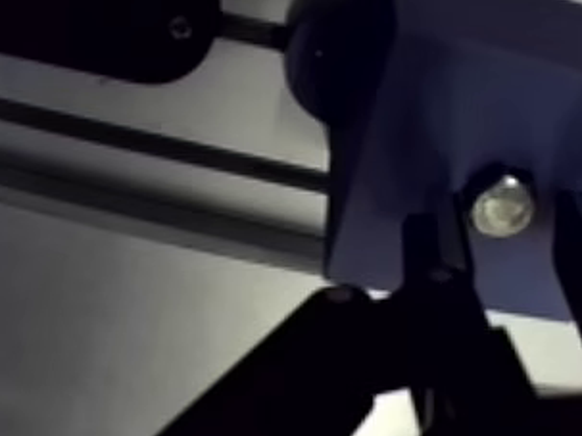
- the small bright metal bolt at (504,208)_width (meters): 0.017
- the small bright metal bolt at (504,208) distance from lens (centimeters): 18.3
